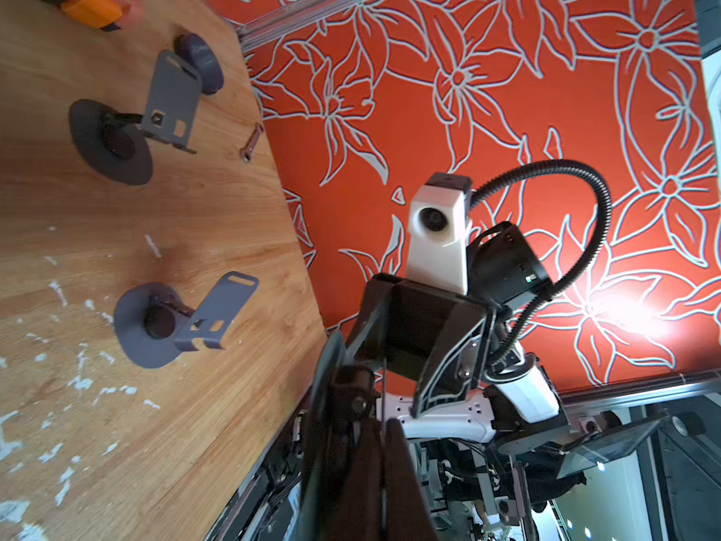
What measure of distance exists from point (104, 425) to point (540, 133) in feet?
2.75

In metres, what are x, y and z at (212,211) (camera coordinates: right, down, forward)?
(-0.222, -0.085, 0.474)

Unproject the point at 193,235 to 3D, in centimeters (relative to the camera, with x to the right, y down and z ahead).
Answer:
(-22.4, -4.5, 42.6)

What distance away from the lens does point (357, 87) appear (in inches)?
28.47

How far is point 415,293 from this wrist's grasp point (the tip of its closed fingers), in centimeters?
14.8

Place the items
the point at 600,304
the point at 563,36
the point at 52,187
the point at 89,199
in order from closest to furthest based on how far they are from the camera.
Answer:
the point at 52,187
the point at 89,199
the point at 563,36
the point at 600,304

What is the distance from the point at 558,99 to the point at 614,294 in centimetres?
44.1

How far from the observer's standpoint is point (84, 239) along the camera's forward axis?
0.30 meters

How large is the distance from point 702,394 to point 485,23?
0.94 meters

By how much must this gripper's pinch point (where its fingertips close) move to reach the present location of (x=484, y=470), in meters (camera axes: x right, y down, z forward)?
(0.328, 0.454, 0.708)

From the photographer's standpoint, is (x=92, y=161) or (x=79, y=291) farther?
(x=92, y=161)

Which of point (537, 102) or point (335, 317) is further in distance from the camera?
point (335, 317)

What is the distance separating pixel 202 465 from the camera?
1.180 feet

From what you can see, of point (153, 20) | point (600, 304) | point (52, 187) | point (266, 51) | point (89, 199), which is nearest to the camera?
point (52, 187)

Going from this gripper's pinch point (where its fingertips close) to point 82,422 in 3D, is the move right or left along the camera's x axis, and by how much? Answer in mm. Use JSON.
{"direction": "left", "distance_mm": 232}

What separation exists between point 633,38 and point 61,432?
40.92 inches

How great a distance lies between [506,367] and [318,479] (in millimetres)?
343

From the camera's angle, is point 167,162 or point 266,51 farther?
point 266,51

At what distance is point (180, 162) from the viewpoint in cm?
43.5

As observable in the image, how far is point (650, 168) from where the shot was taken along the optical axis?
2.018 ft

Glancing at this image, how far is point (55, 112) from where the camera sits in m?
0.30

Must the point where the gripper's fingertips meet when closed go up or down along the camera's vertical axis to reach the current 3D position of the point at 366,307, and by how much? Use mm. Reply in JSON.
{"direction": "up", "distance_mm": 22}

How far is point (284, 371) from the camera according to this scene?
555 mm

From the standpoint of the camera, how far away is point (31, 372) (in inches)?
9.67

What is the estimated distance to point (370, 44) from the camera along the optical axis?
69.8 centimetres

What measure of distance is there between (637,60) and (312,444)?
90.4 centimetres

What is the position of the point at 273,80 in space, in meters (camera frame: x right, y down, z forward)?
(-0.215, -0.445, 0.763)
